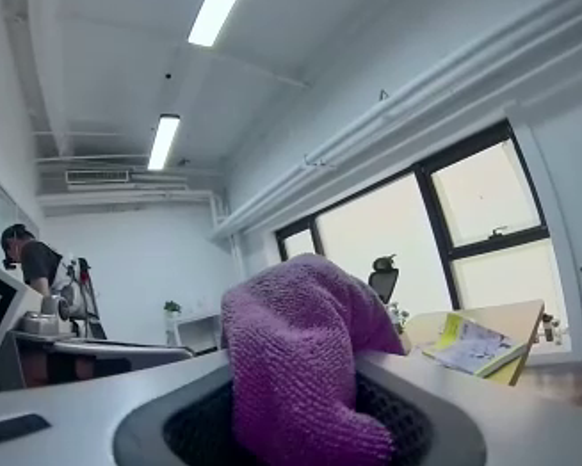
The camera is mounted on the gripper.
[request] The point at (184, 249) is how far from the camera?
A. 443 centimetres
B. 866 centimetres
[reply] A
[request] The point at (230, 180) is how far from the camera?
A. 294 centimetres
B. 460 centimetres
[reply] B
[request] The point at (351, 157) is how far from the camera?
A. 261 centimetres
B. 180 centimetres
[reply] A
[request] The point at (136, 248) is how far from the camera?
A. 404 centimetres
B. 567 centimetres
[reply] A
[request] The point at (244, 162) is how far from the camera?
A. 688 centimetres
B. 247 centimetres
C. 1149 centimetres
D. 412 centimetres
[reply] D
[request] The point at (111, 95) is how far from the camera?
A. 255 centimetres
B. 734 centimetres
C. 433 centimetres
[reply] A
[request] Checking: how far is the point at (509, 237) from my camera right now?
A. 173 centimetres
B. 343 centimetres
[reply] A
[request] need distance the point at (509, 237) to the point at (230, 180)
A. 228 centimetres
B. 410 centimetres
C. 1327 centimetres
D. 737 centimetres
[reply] B
